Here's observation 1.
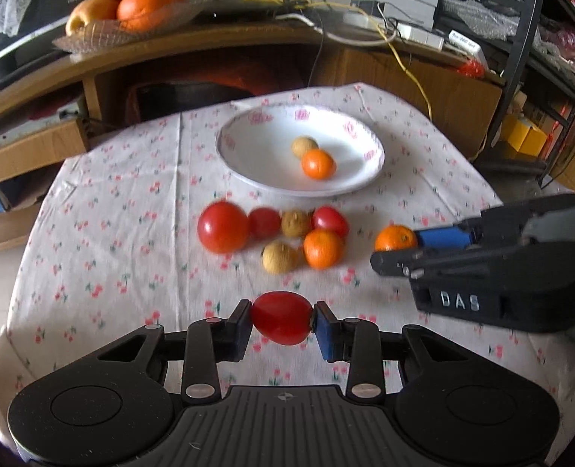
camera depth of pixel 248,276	0.22 metres
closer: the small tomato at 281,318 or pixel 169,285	the small tomato at 281,318
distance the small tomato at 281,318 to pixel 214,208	0.11 metres
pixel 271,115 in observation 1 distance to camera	0.35 metres
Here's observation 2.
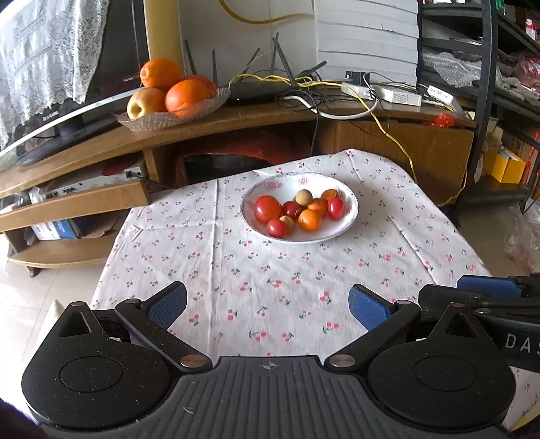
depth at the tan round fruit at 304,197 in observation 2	0.38 metres
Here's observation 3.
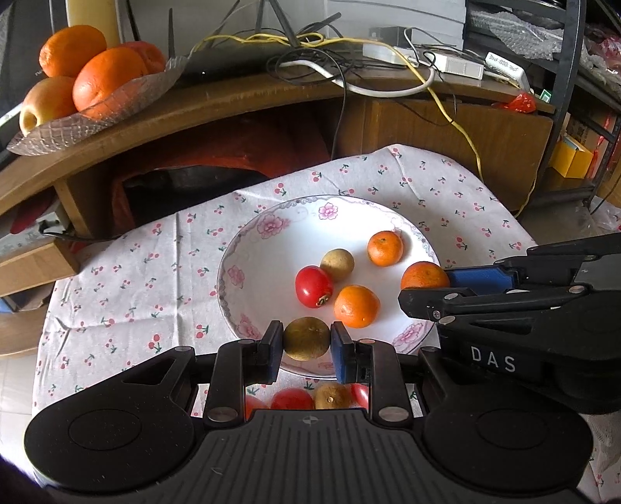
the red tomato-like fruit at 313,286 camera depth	0.22 metres
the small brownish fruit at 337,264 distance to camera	0.24 metres
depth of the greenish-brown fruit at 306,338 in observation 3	0.14 metres
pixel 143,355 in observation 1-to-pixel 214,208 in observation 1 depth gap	0.14 metres
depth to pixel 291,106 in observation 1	0.35 metres
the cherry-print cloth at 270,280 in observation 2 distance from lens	0.32 metres
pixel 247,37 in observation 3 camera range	0.41 metres
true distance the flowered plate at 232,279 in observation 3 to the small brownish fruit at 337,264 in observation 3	0.09 metres
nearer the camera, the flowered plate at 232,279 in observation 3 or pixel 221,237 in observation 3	the flowered plate at 232,279 in observation 3
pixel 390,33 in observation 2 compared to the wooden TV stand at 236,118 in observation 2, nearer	the wooden TV stand at 236,118 in observation 2
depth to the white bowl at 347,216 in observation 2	0.38 metres
